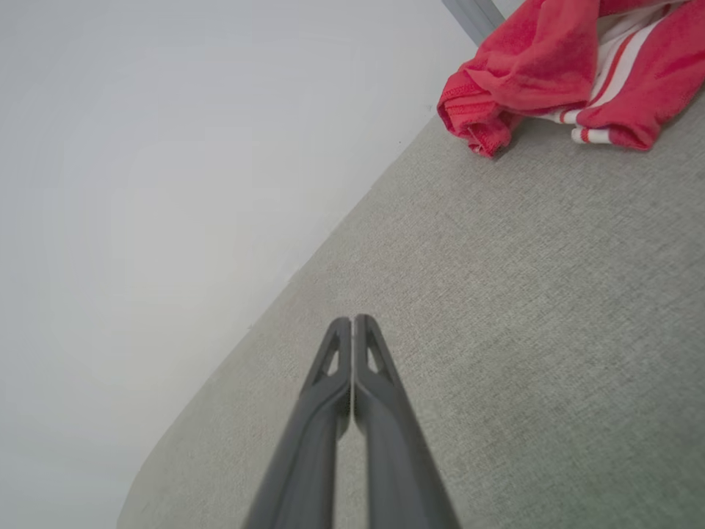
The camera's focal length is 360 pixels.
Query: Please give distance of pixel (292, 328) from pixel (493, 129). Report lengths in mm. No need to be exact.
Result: 250 millimeters
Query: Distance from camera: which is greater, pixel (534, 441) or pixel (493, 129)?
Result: Pixel (493, 129)
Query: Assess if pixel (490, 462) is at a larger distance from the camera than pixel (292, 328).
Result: No
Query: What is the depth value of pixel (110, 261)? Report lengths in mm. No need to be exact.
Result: 592 millimeters
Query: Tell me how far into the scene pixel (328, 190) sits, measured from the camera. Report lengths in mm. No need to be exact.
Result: 594 millimeters
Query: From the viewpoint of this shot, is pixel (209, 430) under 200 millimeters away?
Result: No
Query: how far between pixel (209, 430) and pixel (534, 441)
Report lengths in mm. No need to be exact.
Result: 366 millimeters
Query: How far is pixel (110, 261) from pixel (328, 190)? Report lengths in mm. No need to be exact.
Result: 384 millimeters
